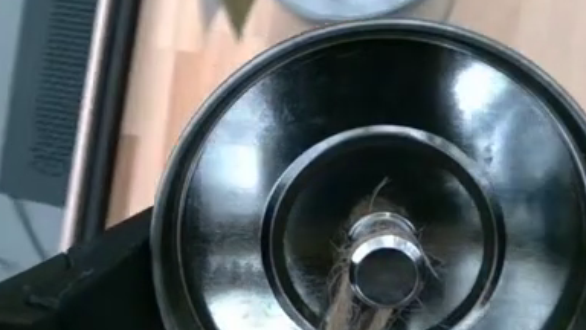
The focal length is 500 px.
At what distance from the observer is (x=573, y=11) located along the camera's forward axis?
342 mm

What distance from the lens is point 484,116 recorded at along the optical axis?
8.0 centimetres

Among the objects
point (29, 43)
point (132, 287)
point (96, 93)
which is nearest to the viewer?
point (132, 287)

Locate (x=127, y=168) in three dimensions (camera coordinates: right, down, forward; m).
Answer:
(-0.141, 0.003, 0.434)

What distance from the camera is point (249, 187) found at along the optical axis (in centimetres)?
8.7

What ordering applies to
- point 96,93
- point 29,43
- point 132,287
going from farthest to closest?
point 29,43 > point 96,93 > point 132,287

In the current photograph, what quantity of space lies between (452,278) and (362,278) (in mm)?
19

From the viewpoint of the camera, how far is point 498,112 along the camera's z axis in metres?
0.08

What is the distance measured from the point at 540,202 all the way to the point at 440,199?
1.7 centimetres

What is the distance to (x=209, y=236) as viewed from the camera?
0.292ft

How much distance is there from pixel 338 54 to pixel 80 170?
40.3cm

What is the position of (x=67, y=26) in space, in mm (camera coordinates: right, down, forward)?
(-281, -174, 627)

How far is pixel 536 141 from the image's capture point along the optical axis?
0.08 meters

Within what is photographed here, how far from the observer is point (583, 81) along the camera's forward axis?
13.52 inches

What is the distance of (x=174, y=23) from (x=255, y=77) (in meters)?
0.36

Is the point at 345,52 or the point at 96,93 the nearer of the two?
the point at 345,52

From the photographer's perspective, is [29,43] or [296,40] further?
[29,43]

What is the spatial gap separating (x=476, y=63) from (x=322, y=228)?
3.8 centimetres

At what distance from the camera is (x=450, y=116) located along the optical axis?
0.08 metres

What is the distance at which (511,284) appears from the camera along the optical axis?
0.08 m

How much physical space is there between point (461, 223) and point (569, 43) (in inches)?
12.97

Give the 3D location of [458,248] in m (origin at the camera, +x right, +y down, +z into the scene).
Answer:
(0.028, 0.014, 0.084)

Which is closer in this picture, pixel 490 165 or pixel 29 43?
pixel 490 165
